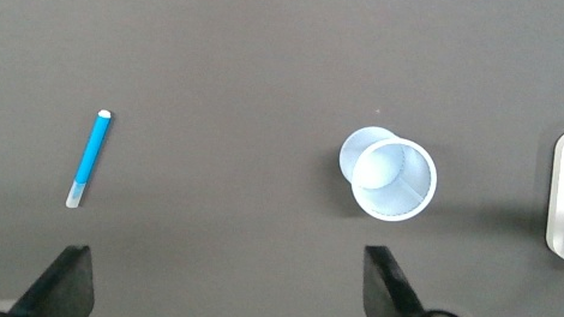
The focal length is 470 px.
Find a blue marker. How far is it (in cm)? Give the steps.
Location: (103, 118)
Opposite edges: (71, 207), (106, 111)
Apparent span = √((106 − 71)² + (207 − 111)²) = 102 px
Actual span ≈ 13.5 cm
Depth = focal length × actual span ÷ apparent span = 470 × 13.5 ÷ 102 = 62.2 cm
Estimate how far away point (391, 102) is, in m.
0.573
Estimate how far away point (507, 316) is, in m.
0.611
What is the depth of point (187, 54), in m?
0.568
